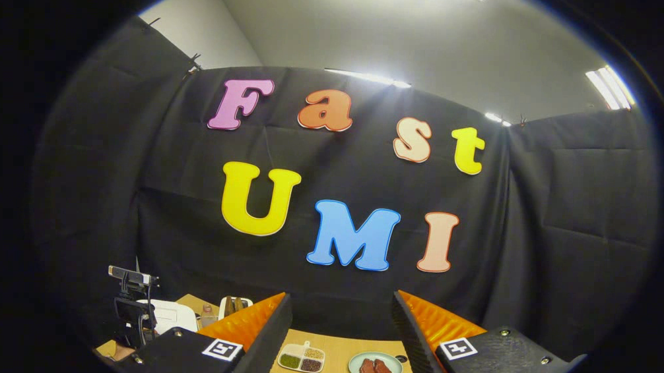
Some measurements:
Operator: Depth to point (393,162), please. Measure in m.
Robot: ~0.830 meters
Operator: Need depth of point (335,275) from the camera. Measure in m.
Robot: ~0.761 meters
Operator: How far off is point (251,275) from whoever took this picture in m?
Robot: ~0.738 meters
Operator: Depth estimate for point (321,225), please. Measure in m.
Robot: ~0.780 meters
